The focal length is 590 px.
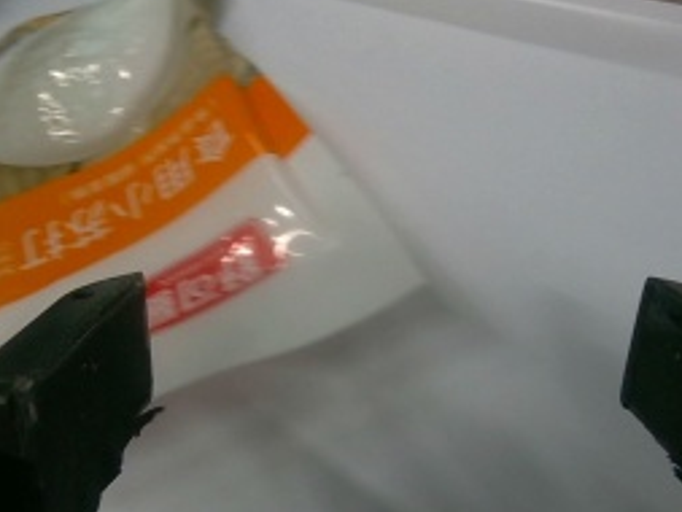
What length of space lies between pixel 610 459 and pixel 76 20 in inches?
8.95

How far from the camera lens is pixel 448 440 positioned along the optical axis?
12.8 centimetres

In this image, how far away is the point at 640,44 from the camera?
0.600 feet

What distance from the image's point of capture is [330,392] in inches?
5.57

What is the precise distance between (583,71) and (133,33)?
0.150 m

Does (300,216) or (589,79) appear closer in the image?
(300,216)

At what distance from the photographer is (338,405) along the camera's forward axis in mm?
139

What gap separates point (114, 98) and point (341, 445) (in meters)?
0.138

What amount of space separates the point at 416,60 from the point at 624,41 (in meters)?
0.064

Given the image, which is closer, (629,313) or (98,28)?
(629,313)

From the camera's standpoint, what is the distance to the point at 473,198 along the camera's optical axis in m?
0.164

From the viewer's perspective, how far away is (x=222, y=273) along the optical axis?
0.493ft

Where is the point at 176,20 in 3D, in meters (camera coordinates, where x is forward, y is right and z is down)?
(0.205, -0.057, -0.082)

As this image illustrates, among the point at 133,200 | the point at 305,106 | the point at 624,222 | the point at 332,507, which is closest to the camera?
the point at 332,507

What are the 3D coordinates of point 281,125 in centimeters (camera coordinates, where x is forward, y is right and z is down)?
(17.0, -1.7, -3.8)

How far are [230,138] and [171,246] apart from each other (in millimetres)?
35

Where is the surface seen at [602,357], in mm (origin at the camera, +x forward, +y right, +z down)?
(131, 59, 23)

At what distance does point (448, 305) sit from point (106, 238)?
0.100 m

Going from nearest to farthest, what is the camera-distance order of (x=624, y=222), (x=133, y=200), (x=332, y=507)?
(x=332, y=507) < (x=624, y=222) < (x=133, y=200)

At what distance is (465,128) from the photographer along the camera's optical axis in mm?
180

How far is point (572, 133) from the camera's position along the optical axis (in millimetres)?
169

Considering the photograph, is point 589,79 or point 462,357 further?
point 589,79

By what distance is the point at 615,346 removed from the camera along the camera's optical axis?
0.132m
